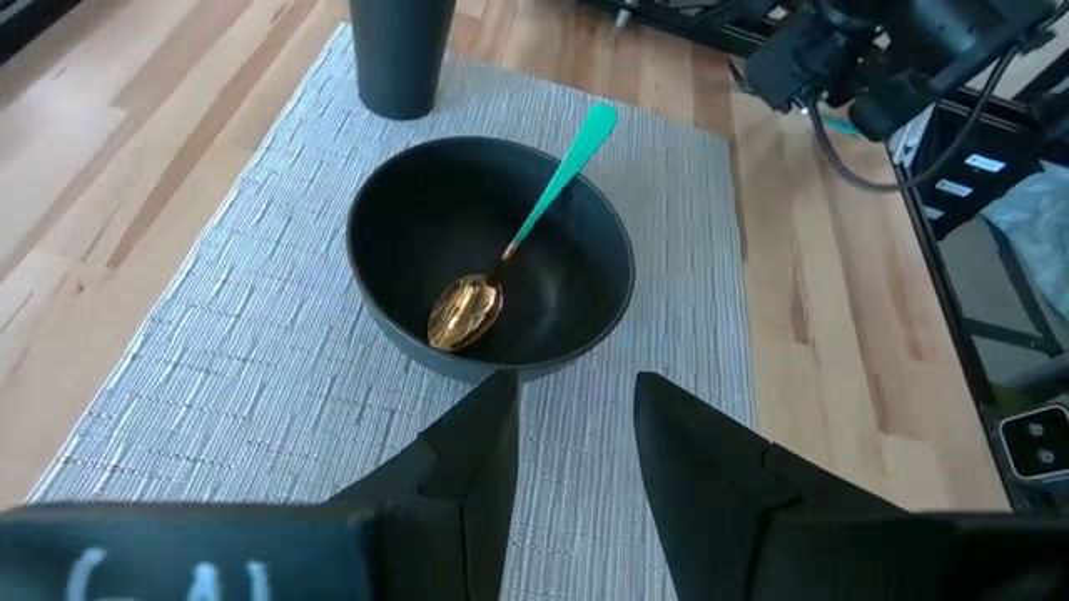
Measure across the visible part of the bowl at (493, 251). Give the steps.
Real size ≈ 15.3 cm
Opposite edges: (348, 253), (632, 253)
Apparent size = 632 − 348 = 284 px
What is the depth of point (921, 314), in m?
0.459
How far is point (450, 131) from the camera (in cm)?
43.3
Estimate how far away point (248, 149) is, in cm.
37.4
